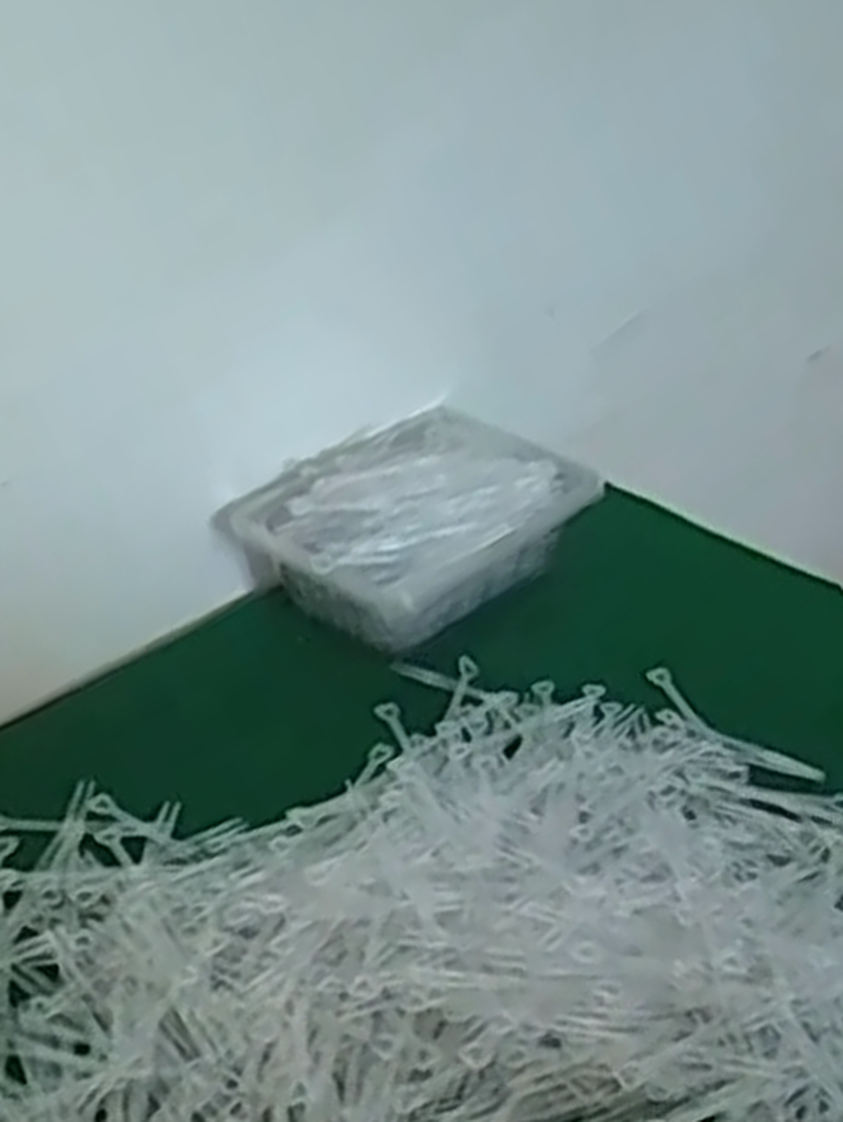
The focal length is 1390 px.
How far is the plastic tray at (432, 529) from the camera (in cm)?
77.0
